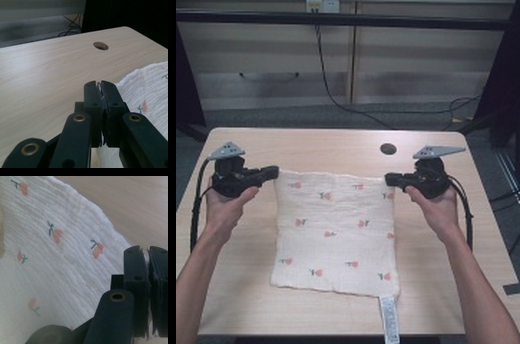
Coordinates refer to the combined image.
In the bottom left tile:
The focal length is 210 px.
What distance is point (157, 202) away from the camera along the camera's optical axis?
331 millimetres

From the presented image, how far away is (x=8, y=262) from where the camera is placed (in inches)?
13.19

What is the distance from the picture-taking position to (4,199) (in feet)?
0.90

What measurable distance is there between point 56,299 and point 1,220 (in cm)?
24.9

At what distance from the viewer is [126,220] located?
1.068 ft

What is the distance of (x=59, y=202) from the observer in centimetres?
21.1

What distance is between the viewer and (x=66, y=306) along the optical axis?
0.23 metres

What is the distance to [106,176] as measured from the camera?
427 millimetres

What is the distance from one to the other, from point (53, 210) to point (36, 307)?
11.8 centimetres

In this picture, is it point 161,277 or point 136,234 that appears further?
point 136,234

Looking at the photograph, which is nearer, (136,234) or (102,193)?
(136,234)

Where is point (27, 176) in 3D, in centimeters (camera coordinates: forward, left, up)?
(22.9, 5.8, 8.7)

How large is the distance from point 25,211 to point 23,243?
5.1cm

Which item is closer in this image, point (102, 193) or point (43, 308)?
point (43, 308)

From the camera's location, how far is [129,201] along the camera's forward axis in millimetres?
354

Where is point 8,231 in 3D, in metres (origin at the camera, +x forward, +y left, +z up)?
(0.312, 0.102, 0.040)

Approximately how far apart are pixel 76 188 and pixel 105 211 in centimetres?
11.0
